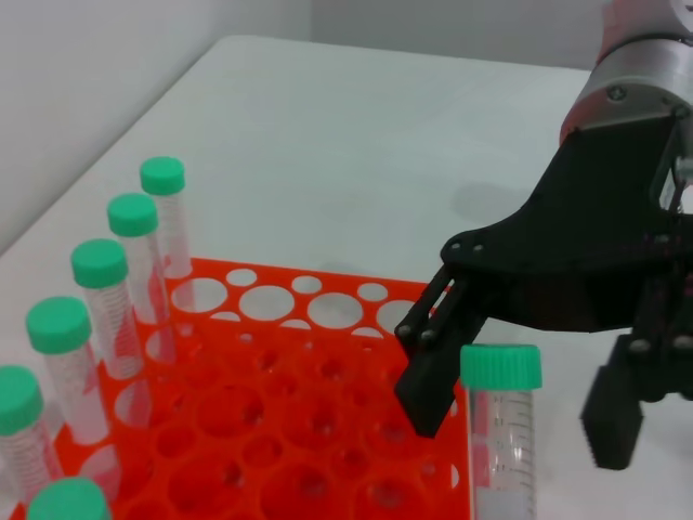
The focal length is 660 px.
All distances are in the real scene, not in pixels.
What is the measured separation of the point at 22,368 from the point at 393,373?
0.547ft

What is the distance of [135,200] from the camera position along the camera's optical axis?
29.9 centimetres

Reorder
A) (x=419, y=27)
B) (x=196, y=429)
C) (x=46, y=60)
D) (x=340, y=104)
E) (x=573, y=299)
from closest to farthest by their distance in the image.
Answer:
(x=573, y=299) → (x=196, y=429) → (x=46, y=60) → (x=340, y=104) → (x=419, y=27)

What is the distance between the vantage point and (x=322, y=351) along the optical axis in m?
0.329

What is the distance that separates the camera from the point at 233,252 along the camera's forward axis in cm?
44.6

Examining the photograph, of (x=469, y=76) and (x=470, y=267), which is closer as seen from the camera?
(x=470, y=267)

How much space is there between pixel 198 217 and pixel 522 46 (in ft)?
2.160

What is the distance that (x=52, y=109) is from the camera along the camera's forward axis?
0.477m

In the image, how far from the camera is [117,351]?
29.1cm

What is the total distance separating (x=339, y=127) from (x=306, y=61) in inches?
6.12

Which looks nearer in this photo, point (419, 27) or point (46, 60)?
point (46, 60)

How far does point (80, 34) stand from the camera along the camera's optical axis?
49.3 cm

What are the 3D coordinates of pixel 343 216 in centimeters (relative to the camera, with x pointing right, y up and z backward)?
(0.3, 3.5, -48.8)

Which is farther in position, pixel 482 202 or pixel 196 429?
pixel 482 202

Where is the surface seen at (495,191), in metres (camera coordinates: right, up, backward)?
(0.124, 0.057, -0.526)

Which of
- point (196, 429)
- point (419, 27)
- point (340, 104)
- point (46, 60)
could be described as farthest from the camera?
point (419, 27)

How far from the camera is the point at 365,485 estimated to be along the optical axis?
0.269 metres

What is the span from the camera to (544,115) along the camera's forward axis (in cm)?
63.8

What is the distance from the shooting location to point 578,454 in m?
0.333

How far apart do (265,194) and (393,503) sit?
0.939 feet

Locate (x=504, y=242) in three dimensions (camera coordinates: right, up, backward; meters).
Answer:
(0.056, 0.007, -0.223)

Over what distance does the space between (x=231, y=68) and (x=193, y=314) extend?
42.1 centimetres

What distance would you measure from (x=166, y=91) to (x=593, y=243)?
1.726 feet
